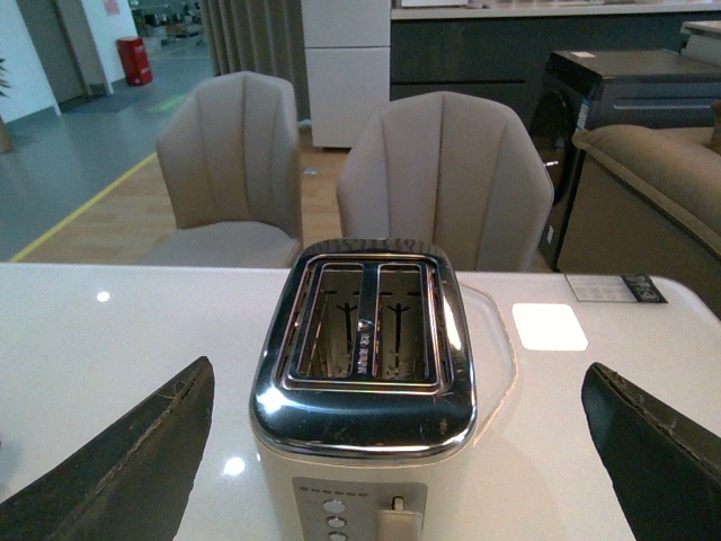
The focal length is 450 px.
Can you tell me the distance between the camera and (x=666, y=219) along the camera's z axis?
1.266 metres

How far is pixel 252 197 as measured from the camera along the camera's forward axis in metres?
1.497

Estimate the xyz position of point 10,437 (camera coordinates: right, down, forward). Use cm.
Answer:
(-38.6, 17.9, 49.1)

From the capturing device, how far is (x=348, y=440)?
271 mm

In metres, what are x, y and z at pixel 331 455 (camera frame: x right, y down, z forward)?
(-0.017, 0.109, 0.270)

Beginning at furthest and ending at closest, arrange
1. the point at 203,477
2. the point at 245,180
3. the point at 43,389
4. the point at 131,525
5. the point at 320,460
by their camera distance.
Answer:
the point at 245,180 > the point at 43,389 > the point at 203,477 > the point at 320,460 > the point at 131,525

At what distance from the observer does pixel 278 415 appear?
0.287 m

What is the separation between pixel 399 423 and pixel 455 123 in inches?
37.05

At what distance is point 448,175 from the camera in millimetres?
1116

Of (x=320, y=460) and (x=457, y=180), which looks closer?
(x=320, y=460)

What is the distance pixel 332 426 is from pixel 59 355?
20.18 inches

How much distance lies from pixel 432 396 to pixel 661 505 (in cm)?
21.9

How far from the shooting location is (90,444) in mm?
72

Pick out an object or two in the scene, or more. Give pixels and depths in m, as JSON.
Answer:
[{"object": "toaster", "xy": [366, 416], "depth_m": 0.282}]

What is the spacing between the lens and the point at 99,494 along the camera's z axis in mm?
63

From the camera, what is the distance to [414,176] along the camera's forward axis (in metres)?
1.108

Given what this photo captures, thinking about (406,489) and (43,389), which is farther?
(43,389)
